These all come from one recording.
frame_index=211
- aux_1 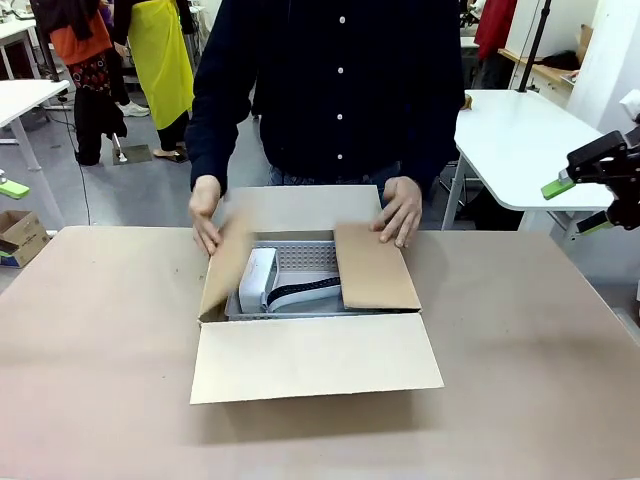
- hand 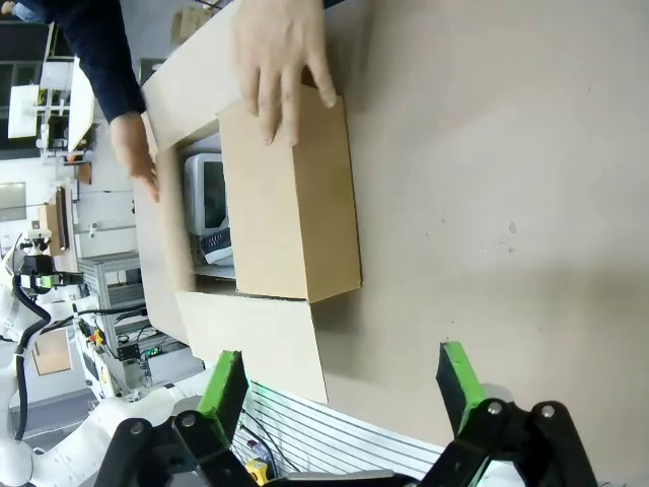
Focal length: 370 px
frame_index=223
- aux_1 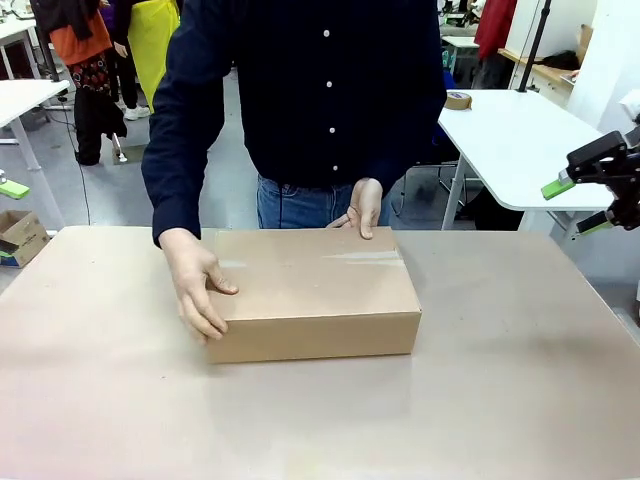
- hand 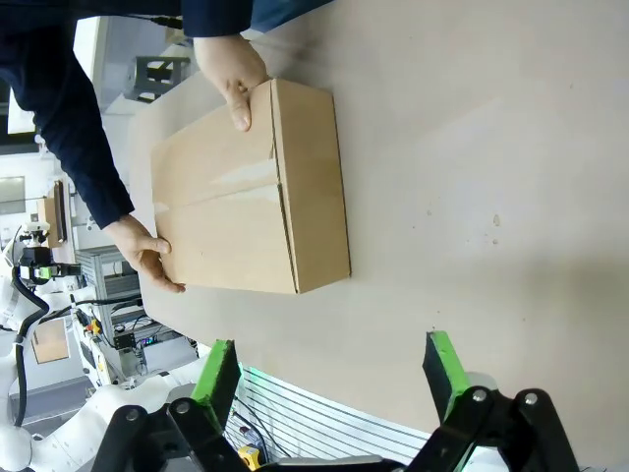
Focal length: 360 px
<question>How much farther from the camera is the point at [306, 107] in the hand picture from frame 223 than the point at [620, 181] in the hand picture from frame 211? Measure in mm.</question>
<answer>143 mm.</answer>
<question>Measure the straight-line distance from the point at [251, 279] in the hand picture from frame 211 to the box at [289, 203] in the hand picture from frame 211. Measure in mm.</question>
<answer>103 mm.</answer>
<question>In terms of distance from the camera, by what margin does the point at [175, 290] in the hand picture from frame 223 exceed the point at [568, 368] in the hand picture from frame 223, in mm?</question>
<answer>300 mm.</answer>
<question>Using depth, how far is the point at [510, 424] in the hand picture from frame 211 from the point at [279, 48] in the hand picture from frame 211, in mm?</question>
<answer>350 mm.</answer>
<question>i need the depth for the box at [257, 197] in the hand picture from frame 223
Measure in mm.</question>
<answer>403 mm.</answer>
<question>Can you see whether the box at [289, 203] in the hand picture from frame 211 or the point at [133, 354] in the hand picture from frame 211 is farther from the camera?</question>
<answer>The point at [133, 354] in the hand picture from frame 211.</answer>
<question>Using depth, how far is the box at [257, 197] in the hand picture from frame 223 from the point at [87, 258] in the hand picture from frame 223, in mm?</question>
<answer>2166 mm.</answer>
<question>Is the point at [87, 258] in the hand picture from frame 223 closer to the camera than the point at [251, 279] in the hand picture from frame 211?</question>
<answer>No.</answer>
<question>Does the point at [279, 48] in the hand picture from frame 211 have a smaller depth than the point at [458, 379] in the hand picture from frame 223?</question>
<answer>No.</answer>
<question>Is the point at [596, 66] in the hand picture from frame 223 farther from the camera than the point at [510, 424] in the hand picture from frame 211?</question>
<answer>Yes.</answer>
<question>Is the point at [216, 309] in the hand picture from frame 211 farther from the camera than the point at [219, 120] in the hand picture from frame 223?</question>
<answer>Yes.</answer>
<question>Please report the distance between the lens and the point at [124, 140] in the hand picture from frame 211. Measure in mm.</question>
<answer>521 mm.</answer>
